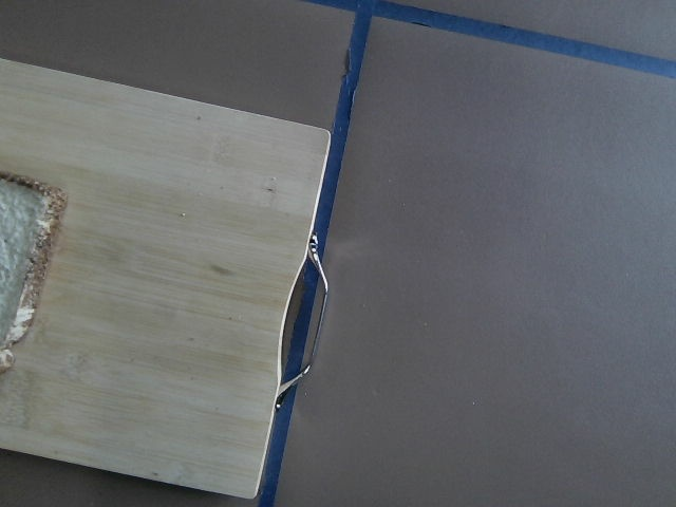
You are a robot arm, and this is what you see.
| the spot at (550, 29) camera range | 31.2 centimeters |
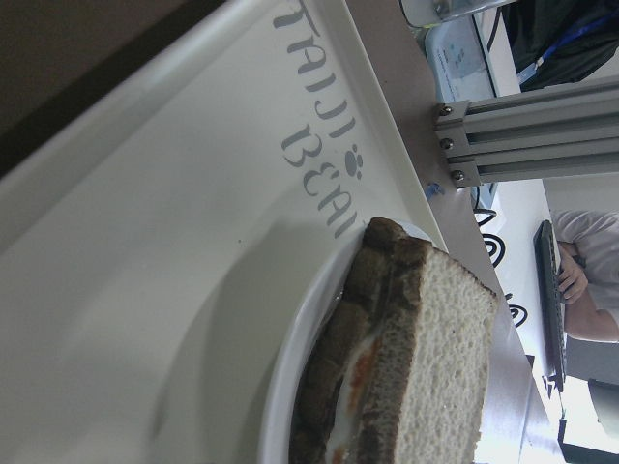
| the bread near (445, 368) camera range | 17.5 centimeters |
